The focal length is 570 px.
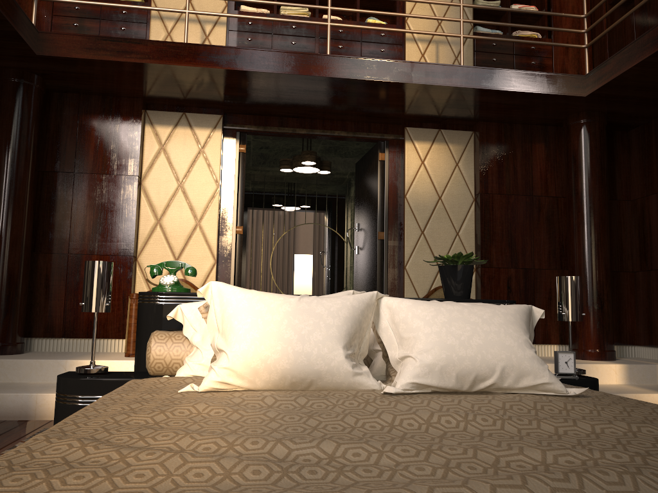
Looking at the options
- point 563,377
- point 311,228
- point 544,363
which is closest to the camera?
point 544,363

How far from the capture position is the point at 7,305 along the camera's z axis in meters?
3.74

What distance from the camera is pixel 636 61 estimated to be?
3.63 m

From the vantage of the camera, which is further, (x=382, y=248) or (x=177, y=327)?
(x=382, y=248)

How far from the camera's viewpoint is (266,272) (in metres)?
6.36

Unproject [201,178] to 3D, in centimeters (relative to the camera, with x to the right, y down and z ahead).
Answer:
(-100, -54, 446)

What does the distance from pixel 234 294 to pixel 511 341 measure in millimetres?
771

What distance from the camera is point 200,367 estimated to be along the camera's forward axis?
70.8 inches

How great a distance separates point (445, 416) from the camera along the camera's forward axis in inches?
43.4

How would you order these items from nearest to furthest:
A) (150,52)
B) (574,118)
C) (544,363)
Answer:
1. (544,363)
2. (150,52)
3. (574,118)

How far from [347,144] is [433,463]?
204 inches

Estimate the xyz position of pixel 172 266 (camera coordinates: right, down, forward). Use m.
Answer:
(-0.63, 0.08, 2.30)

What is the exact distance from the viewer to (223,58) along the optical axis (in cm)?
383

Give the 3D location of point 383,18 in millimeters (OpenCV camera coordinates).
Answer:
(498, -2087, 5221)

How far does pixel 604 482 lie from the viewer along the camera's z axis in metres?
0.70

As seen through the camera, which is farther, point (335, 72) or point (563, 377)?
point (335, 72)

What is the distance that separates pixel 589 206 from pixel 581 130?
609 mm

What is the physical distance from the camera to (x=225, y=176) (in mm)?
4617

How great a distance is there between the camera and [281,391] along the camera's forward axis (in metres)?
1.49

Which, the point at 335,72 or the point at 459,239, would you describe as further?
the point at 459,239

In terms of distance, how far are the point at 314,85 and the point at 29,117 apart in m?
1.98

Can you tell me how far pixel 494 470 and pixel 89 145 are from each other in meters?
4.18

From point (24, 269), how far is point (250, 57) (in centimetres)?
210
